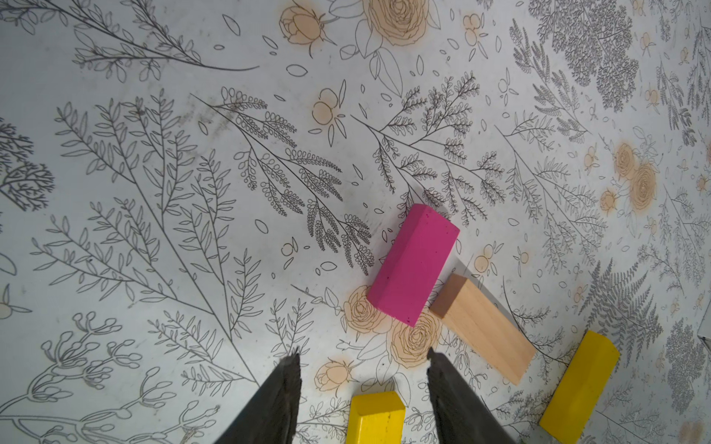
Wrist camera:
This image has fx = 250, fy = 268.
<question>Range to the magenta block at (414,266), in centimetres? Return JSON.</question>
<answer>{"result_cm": 13.9}</answer>
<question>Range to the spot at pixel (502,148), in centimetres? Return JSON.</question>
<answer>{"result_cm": 17.2}</answer>
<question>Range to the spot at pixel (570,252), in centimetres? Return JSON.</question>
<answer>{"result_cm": 20.8}</answer>
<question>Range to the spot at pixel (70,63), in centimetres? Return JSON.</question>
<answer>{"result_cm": 9.3}</answer>
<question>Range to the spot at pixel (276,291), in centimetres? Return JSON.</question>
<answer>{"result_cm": 12.8}</answer>
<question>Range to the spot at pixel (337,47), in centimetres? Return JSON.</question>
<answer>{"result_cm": 12.7}</answer>
